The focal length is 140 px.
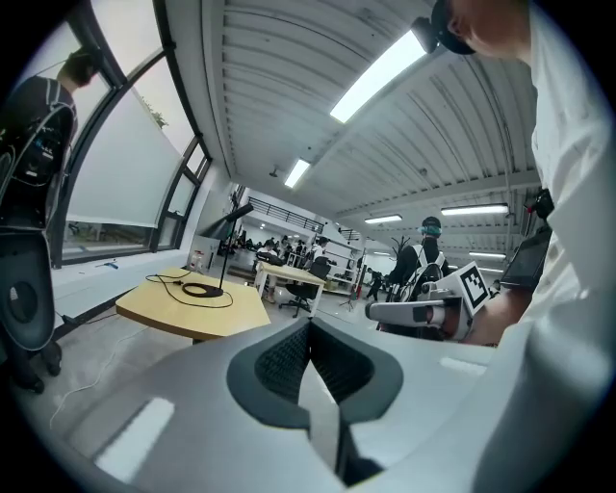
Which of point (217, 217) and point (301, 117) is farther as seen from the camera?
point (217, 217)

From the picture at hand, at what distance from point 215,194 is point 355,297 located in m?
4.849

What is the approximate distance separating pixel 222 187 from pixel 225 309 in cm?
411.5

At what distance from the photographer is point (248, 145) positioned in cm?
254.8

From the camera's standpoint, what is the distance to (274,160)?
2.930 m

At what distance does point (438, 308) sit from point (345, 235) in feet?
17.460

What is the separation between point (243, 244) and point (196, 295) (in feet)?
15.667

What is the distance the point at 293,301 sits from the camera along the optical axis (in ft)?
9.057

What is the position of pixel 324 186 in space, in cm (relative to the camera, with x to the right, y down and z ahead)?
(44.6, -155.5, 354.0)

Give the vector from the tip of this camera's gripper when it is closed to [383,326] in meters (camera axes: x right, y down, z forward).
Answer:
(0.103, 0.063, 0.073)

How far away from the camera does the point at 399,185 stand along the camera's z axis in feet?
8.108

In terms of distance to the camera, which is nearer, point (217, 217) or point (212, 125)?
point (212, 125)

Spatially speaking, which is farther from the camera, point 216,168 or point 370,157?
point 216,168

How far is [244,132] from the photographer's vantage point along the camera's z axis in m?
2.149

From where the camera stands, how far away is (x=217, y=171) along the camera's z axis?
2.819 meters

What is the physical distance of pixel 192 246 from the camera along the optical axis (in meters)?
2.659

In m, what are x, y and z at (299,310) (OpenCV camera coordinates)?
(-0.144, 1.217, 2.660)

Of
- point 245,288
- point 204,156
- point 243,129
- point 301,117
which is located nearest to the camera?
point 245,288

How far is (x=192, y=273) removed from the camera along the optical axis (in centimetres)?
80.3

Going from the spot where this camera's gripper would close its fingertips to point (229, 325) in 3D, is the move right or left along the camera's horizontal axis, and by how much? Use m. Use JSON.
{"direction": "left", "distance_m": 0.308}

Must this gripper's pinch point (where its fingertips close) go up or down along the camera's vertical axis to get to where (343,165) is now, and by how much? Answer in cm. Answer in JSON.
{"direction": "up", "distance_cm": 161.6}

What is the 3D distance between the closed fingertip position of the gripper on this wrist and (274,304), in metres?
2.781

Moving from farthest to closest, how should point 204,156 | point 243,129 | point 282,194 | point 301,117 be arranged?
point 282,194
point 204,156
point 243,129
point 301,117

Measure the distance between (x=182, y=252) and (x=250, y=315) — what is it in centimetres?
292.7

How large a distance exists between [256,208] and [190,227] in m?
2.616

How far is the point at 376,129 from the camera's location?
4.945ft

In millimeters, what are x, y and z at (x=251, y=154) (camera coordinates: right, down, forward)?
(-1260, -2104, 2864)
